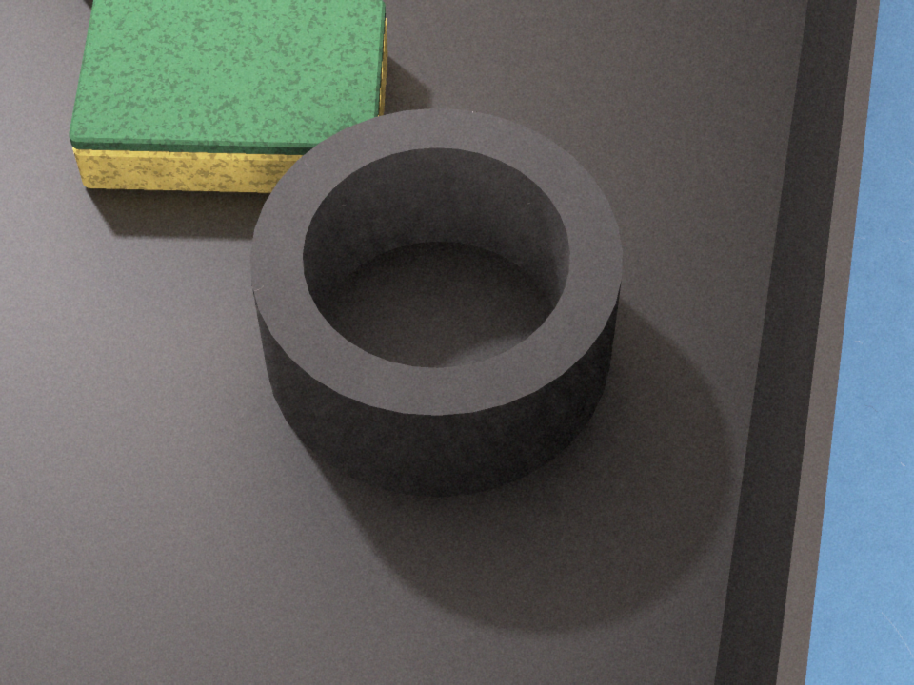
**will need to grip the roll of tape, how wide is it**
0.101 m

